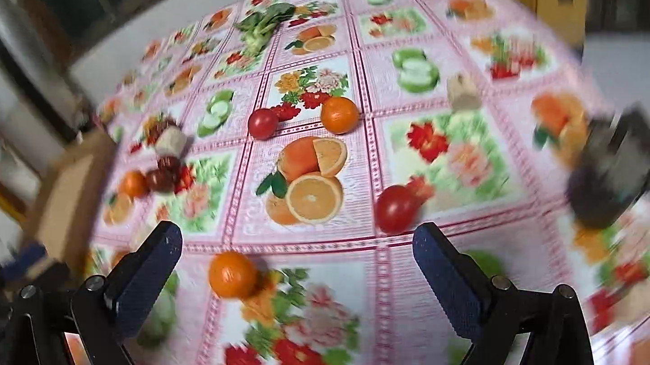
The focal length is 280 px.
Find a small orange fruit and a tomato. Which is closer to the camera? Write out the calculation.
Small orange fruit: pixel (232, 271), depth ≈ 16.7 cm
Tomato: pixel (262, 121), depth ≈ 26.9 cm
Depths: 16.7 < 26.9
Answer: small orange fruit
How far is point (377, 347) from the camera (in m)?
0.127
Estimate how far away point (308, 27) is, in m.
0.433
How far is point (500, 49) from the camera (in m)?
0.247
